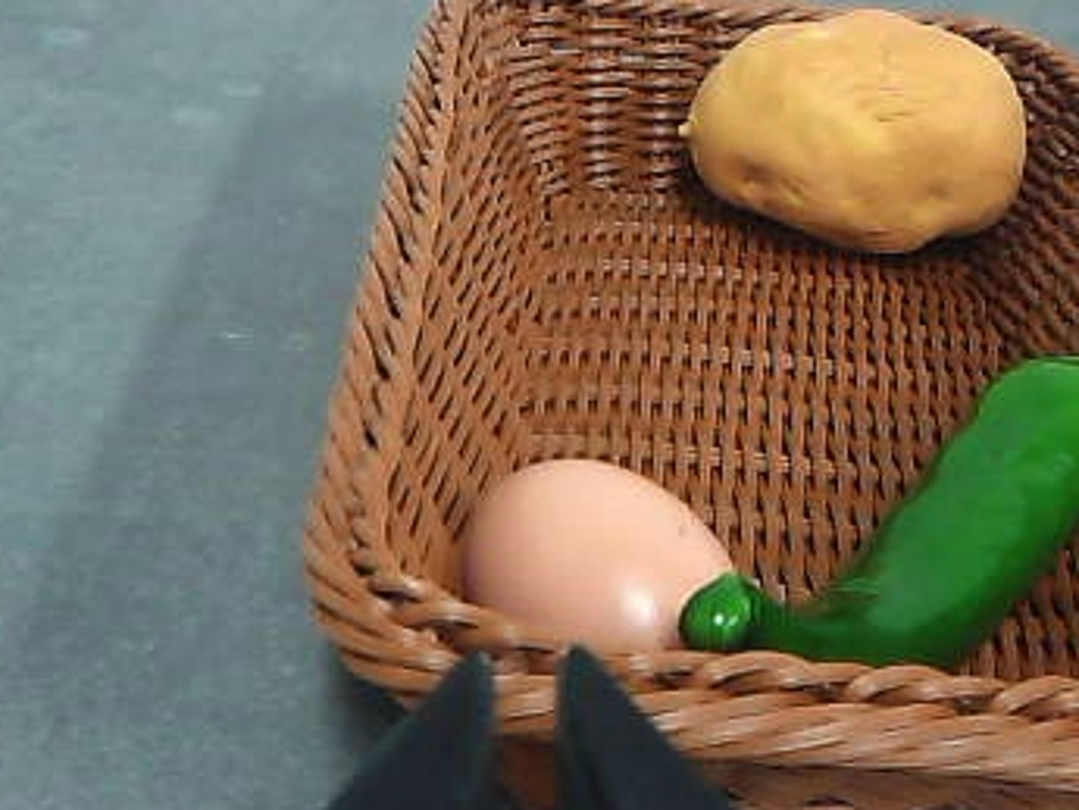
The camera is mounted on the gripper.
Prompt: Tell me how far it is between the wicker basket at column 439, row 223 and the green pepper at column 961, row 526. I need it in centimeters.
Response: 12.5 centimeters

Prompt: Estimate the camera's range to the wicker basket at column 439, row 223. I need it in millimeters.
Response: 310 millimeters

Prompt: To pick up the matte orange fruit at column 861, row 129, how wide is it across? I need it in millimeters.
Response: 91 millimeters

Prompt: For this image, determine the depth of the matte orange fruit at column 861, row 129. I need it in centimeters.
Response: 37.8 centimeters

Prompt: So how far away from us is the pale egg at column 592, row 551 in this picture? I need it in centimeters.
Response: 24.4 centimeters

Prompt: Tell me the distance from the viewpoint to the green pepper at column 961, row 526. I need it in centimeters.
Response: 27.7 centimeters

